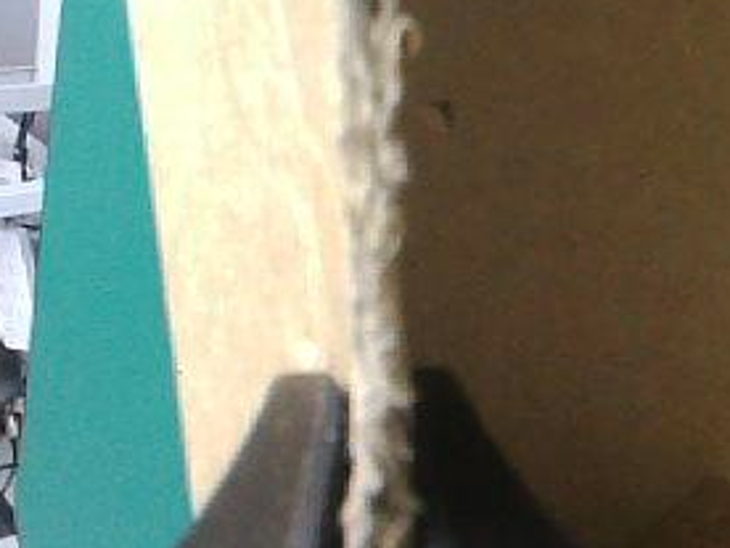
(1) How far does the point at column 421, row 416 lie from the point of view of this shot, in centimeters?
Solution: 10.6 cm
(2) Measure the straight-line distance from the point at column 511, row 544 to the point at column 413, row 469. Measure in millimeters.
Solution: 12 mm
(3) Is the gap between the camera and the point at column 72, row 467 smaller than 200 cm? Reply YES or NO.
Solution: YES
